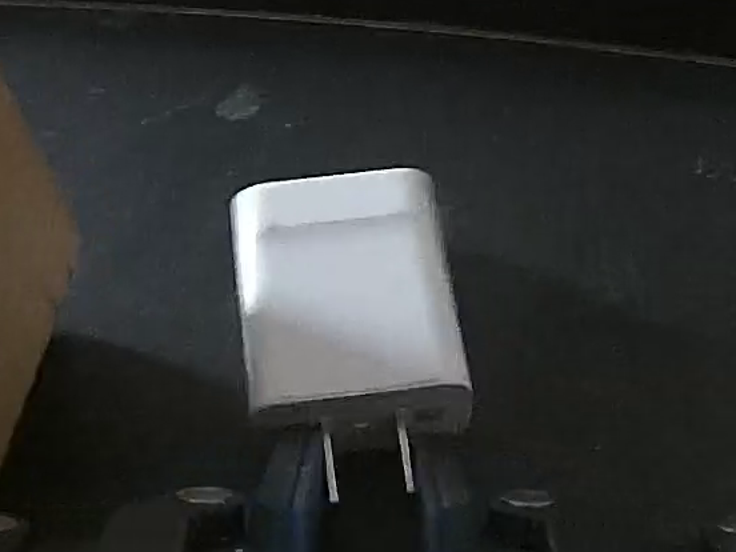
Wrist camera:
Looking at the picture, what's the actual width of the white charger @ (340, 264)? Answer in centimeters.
3.1 centimeters
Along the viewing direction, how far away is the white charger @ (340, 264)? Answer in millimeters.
149 millimeters
